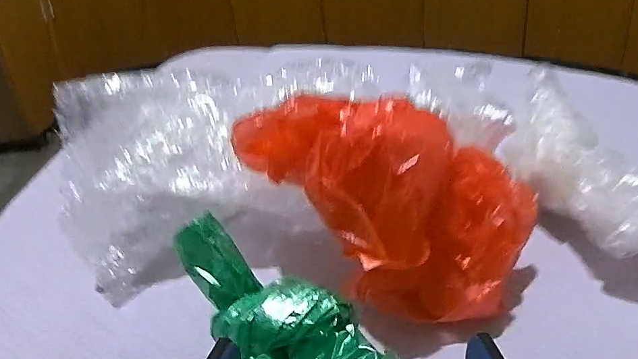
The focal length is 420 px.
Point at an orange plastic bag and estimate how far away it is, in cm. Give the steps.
Location: (436, 222)
Edges: (270, 109), (503, 287)
Apparent size = sqrt((503 - 270)^2 + (287 - 109)^2) = 293 px
True size: about 10.1 cm
Distance = focal length * true size / apparent size = 420 * 10.1 / 293 = 14.5 cm
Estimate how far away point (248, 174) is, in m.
0.160
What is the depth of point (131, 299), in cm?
18.2
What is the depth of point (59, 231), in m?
0.225
